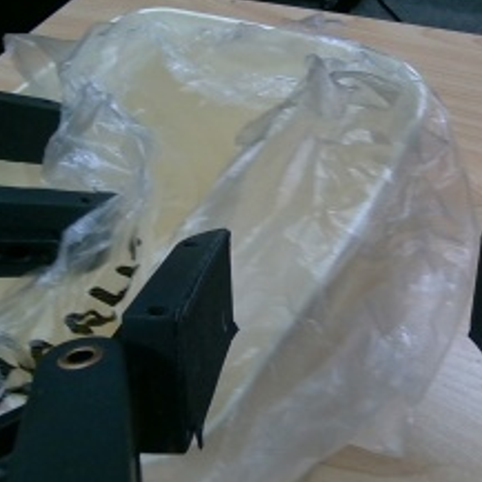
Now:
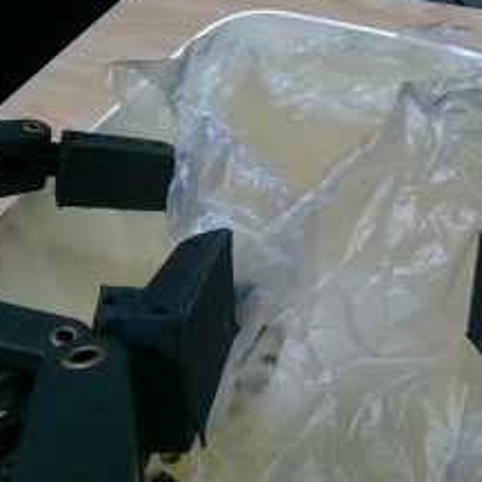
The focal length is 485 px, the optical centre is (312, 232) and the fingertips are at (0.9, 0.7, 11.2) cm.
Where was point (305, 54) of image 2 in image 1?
[201, 43]
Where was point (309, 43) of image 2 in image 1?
[206, 33]
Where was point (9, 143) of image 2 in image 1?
out of view
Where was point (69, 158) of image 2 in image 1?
out of view
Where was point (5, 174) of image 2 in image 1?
out of view
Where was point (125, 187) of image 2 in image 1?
[11, 139]
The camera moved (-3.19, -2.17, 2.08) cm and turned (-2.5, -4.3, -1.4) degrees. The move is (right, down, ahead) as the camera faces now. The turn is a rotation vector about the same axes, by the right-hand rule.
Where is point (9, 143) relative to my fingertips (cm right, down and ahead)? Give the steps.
In image 1: out of view, so can't triangulate
Depth by eye ≈ 12.7 cm
Right of the camera = (x - centre x) · depth / focal length = (9 - 312) · 12.7 / 485 = -7.9 cm
Down from the camera = (y - centre y) · depth / focal length = (143 - 232) · 12.7 / 485 = -2.3 cm
From the fingertips = (right, down, depth) - fingertips = (-7.9, -2.3, 12.7) - (0.9, 0.7, 11.2) = (-8.8, -3.0, 1.5) cm
Between the fingers? no
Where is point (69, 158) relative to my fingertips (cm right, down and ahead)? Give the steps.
In image 1: out of view, so can't triangulate
Depth by eye ≈ 14.0 cm
Right of the camera = (x - centre x) · depth / focal length = (69 - 312) · 14.0 / 485 = -7.0 cm
Down from the camera = (y - centre y) · depth / focal length = (158 - 232) · 14.0 / 485 = -2.1 cm
From the fingertips = (right, down, depth) - fingertips = (-7.0, -2.1, 14.0) - (0.9, 0.7, 11.2) = (-7.9, -2.8, 2.8) cm
Between the fingers? no
